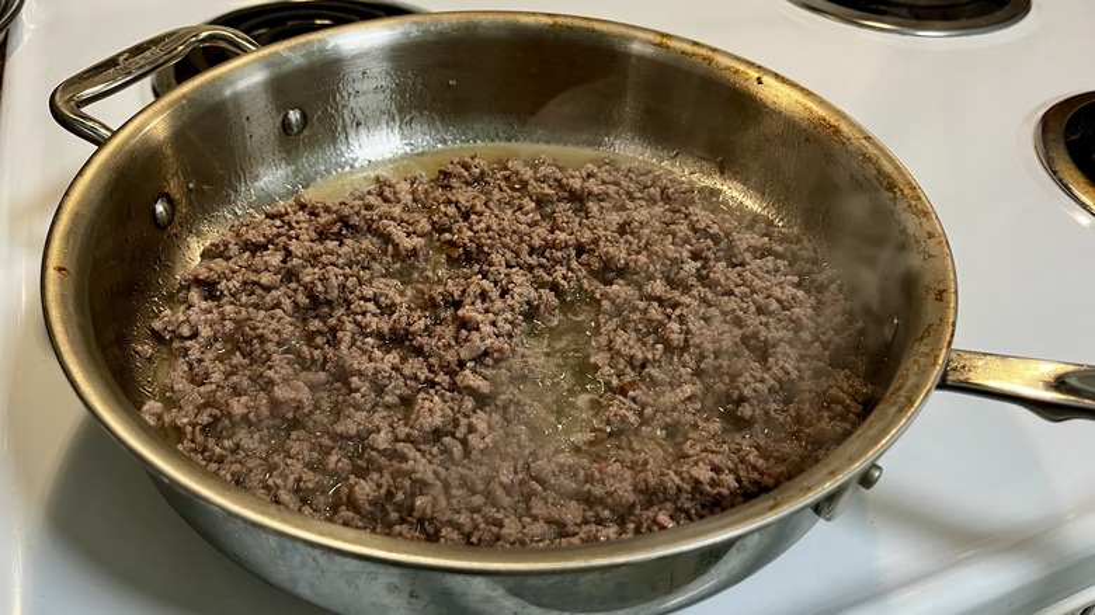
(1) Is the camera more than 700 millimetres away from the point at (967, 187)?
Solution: No
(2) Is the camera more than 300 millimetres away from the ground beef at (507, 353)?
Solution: Yes
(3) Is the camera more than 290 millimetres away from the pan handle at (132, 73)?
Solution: Yes
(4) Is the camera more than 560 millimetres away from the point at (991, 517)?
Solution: No
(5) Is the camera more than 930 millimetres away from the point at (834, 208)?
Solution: No
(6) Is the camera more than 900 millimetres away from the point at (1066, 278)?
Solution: No
